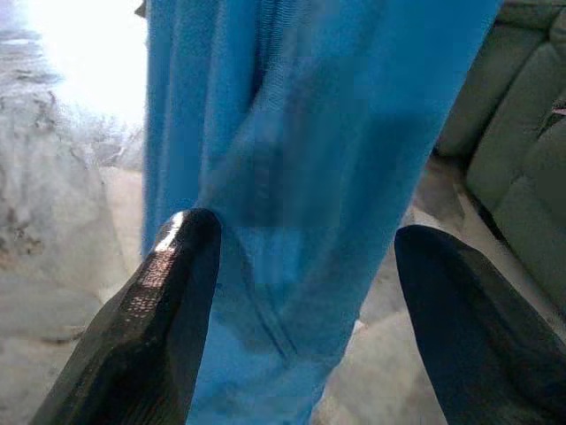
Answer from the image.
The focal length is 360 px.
The spot at pixel (300,181) and the spot at pixel (9,336): which one is nearer to the camera? Use a full sentence. -> Of the spot at pixel (300,181) and the spot at pixel (9,336), the one in front from the camera's view is the spot at pixel (300,181).
The spot at pixel (298,19) and the spot at pixel (239,317): which one is nearer to the camera? Use a full sentence. -> Of the spot at pixel (298,19) and the spot at pixel (239,317), the one in front from the camera's view is the spot at pixel (298,19).
Less than 9 inches between the lens and the spot at pixel (251,187)? Answer yes or no. -> Yes.
I want to know how far the spot at pixel (180,35) is from the camera. Use a full sentence. -> The spot at pixel (180,35) is at a depth of 3.4 inches.
Now find how far the spot at pixel (9,336) is from the spot at pixel (300,181). Use a full sentence. -> The real-world distance between the spot at pixel (300,181) and the spot at pixel (9,336) is approximately 33.6 inches.
